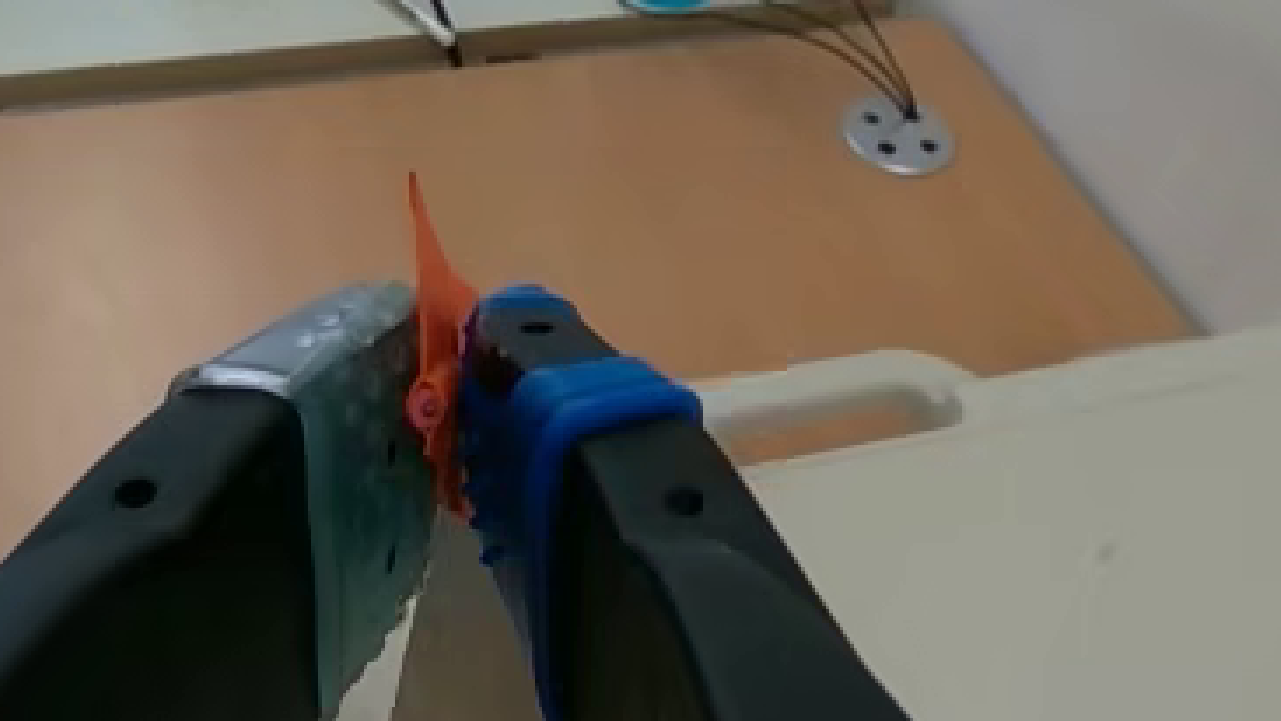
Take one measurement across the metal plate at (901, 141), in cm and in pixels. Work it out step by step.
Physical span: about 7.1 cm
Edges: (846, 129), (954, 145)
Span in the image = sqrt((954 - 846)^2 + (145 - 129)^2) = 109 px
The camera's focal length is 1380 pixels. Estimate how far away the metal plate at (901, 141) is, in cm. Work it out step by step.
Depth = focal length * physical span / span in the image = 1380 * 7.1 / 109 = 89.9 cm
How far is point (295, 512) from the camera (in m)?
0.103
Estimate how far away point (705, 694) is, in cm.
7.1
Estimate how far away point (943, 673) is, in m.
0.381
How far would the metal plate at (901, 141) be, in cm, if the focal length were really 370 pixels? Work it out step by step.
Depth = focal length * physical span / span in the image = 370 * 7.1 / 109 = 24.1 cm
